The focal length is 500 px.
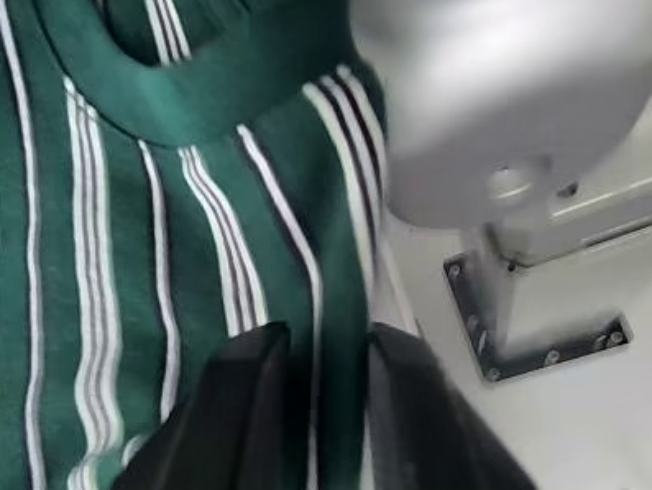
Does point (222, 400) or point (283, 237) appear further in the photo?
point (283, 237)

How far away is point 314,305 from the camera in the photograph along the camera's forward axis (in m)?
0.10

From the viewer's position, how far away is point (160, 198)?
0.387 ft

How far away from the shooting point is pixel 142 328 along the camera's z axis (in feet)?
0.36

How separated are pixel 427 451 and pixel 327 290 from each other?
0.04 m

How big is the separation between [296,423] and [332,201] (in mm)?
44

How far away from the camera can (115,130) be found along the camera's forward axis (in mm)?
124

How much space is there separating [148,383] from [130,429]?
0.01 m

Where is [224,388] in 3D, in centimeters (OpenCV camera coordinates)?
(-1.4, 2.0, 6.8)

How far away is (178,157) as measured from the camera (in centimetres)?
12.4

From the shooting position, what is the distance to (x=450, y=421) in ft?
0.21

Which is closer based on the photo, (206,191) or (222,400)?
(222,400)

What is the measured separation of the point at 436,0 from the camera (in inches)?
3.92

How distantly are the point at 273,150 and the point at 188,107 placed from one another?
0.077ft

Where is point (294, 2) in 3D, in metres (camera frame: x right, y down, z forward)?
(-0.007, -0.050, 0.108)

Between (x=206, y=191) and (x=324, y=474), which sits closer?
(x=324, y=474)

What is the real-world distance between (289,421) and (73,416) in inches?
2.14

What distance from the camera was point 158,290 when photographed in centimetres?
11.3

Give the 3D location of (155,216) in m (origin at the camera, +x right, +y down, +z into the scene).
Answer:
(-0.041, -0.007, 0.118)

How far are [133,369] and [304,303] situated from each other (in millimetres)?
43

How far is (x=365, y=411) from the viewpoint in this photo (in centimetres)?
8.8
